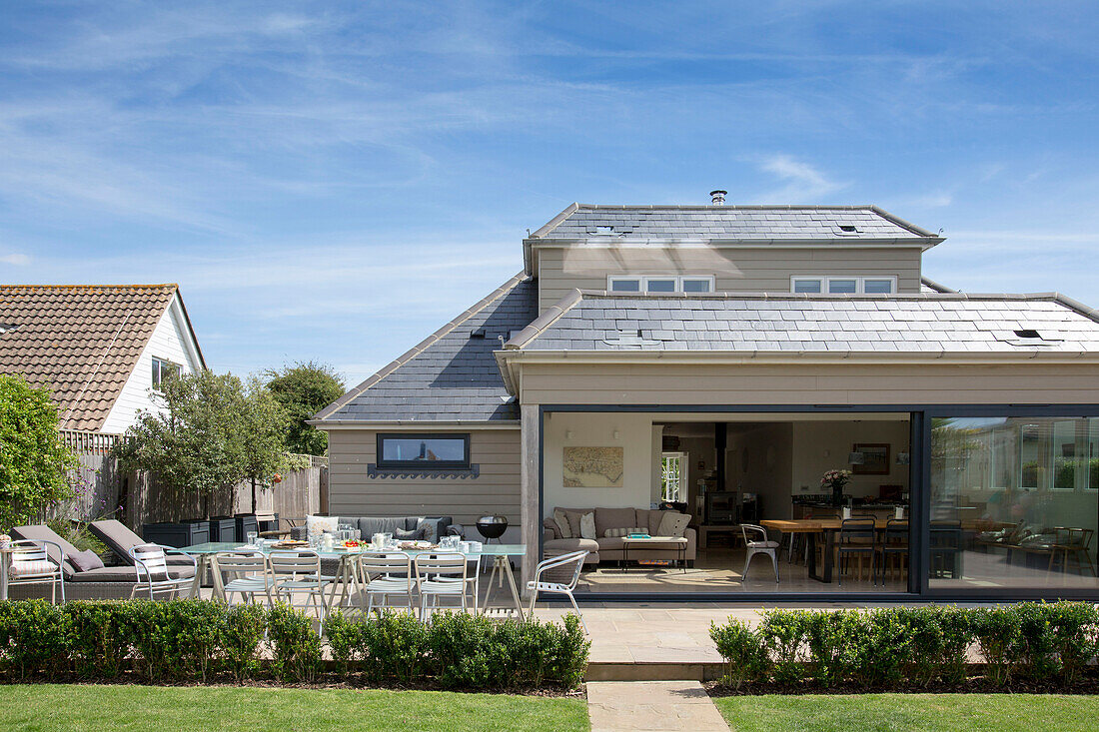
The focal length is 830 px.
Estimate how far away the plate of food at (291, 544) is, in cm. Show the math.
Edge pixels: (271, 544), (308, 544)
True span ≈ 38.8 cm
Span in pixels = 308 − 271 = 37 px
Distance from the camera = focal length × true span ÷ span in pixels = 830 × 38.8 ÷ 37 = 870.4 cm
